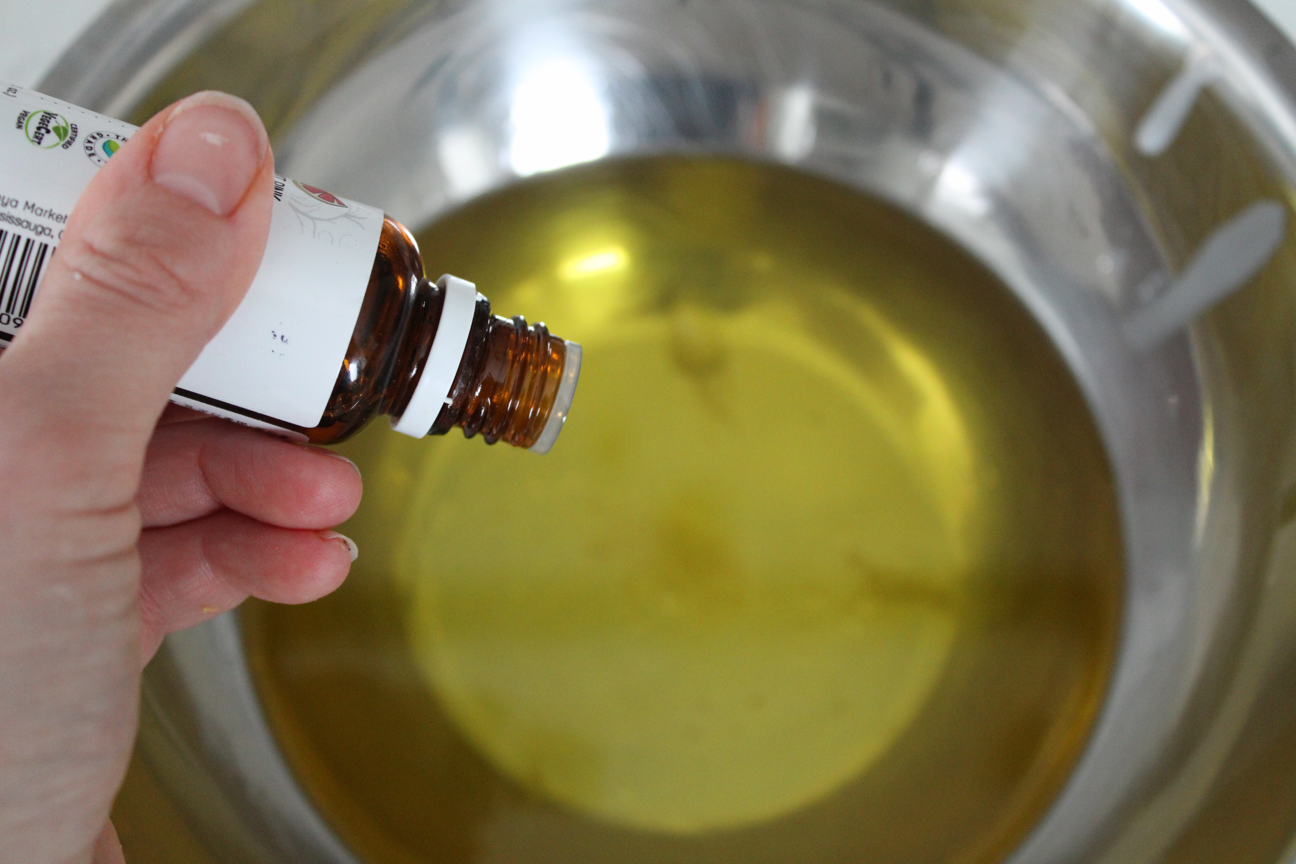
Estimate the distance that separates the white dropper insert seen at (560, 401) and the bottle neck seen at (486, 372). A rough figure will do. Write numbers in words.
One centimetre
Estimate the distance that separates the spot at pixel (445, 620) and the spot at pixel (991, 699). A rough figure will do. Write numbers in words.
Ten centimetres
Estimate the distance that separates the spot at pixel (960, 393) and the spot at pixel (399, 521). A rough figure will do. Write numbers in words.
Twelve centimetres
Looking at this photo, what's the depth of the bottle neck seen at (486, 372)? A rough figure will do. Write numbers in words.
Seventeen centimetres
